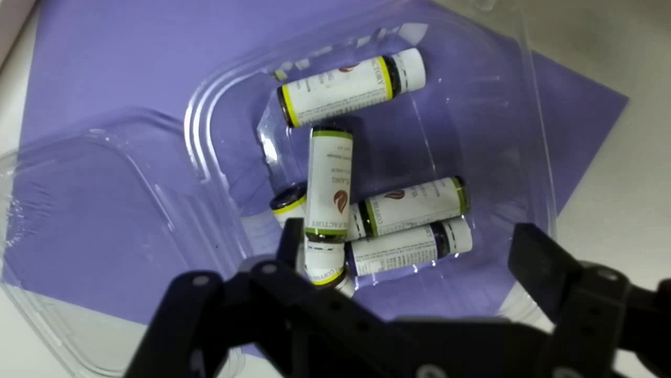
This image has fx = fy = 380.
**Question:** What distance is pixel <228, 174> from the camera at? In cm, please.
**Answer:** 23.4 cm

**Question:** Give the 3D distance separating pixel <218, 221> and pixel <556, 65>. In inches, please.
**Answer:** 8.9 in

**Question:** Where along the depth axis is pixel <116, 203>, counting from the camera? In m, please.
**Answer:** 0.236 m

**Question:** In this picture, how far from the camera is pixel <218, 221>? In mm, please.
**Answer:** 243 mm

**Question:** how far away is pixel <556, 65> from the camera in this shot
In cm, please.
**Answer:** 22.7 cm

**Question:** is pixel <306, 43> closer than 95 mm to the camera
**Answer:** no

